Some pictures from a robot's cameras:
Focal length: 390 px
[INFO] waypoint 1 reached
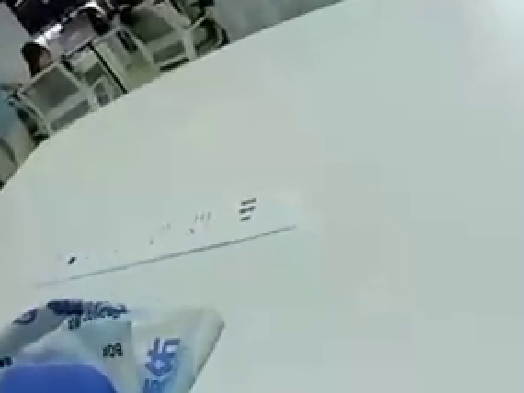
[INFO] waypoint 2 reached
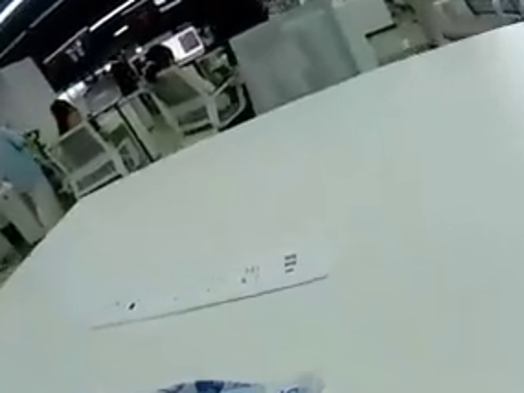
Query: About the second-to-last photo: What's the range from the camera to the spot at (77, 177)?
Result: ~22.4 inches
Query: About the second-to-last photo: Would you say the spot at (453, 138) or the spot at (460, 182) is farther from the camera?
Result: The spot at (453, 138)
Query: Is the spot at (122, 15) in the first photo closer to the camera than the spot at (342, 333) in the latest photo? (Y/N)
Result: N
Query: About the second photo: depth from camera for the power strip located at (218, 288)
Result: ~15.3 inches
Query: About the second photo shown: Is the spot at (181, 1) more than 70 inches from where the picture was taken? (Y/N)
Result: Y
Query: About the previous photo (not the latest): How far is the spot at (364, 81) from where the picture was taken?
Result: ~15.7 inches
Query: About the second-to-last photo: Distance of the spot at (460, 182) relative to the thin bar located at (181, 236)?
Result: ~8.8 inches
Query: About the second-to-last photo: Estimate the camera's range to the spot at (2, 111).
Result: ~116.4 inches
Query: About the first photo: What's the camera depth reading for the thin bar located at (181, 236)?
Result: ~12.5 inches
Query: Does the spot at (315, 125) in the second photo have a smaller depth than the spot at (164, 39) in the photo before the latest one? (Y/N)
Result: Y
